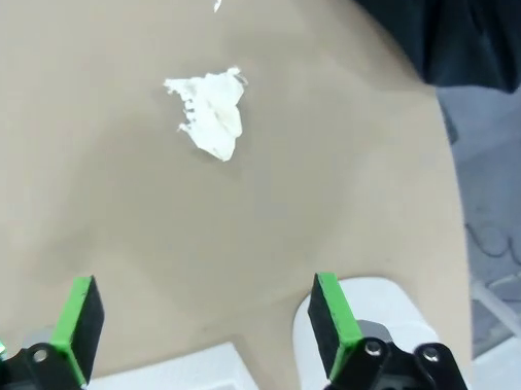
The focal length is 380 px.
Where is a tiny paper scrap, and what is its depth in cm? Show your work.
Position in the image: (211, 96)
Edges: (204, 76), (219, 157)
Size in the image = √((219 − 204)² + (157 − 76)²) = 82 px
Actual size ≈ 7.4 cm
Depth = focal length × actual size ÷ size in the image = 380 × 7.4 ÷ 82 = 34.3 cm
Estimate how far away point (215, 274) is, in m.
0.373
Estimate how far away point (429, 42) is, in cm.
26.4
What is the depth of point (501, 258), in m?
1.353
